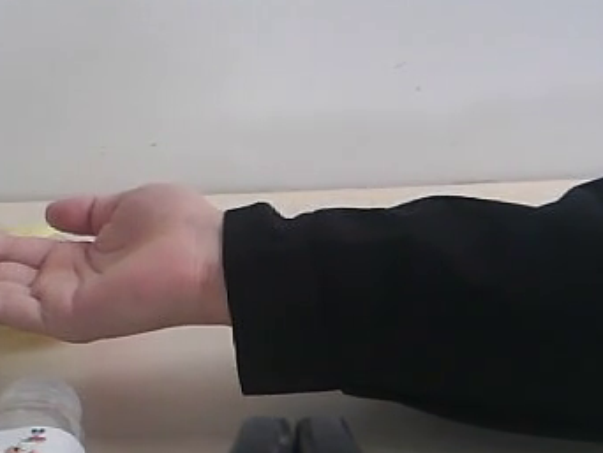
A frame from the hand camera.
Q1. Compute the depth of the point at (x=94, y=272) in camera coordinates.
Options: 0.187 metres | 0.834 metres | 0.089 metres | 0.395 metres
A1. 0.395 metres

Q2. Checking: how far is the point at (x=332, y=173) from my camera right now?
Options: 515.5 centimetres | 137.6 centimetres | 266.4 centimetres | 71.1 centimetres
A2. 71.1 centimetres

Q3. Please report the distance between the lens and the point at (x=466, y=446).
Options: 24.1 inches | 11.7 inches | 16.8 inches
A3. 16.8 inches

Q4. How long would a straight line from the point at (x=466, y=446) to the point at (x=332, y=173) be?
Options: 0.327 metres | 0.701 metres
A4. 0.327 metres

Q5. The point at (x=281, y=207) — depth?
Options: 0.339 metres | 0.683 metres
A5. 0.683 metres

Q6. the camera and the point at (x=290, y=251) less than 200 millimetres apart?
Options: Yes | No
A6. No

